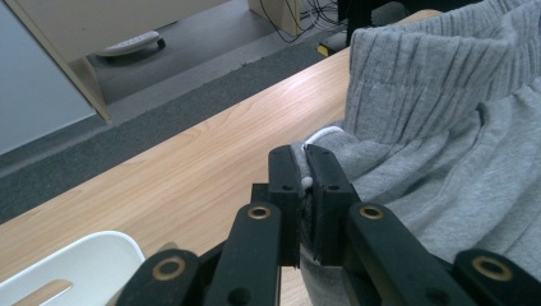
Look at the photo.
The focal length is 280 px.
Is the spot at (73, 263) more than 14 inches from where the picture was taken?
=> No
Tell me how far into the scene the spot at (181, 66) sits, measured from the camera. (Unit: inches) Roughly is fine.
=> 63 inches
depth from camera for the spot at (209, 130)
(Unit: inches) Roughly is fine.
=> 15 inches
